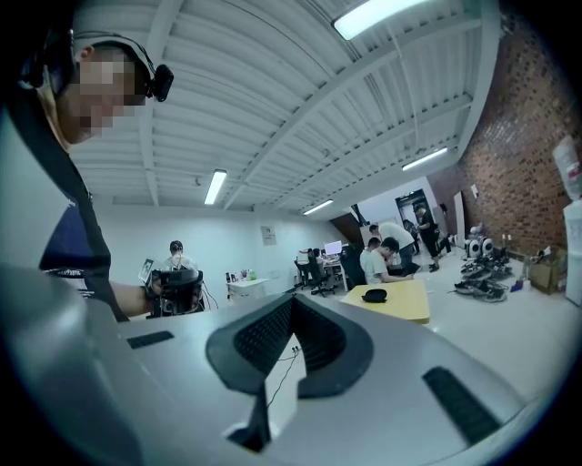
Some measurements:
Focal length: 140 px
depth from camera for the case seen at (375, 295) about 82 cm
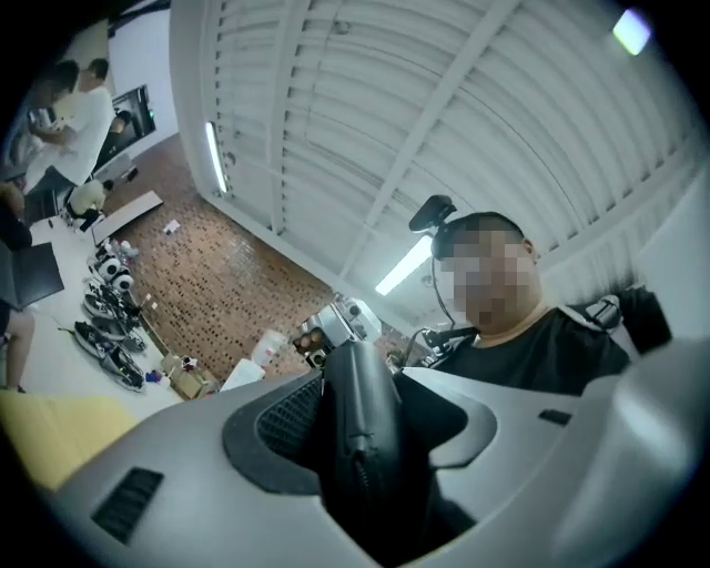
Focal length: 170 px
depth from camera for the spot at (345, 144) about 138 cm
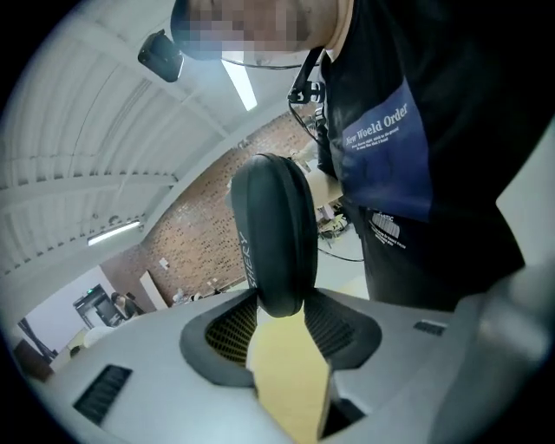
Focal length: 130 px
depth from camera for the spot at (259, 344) about 50 cm
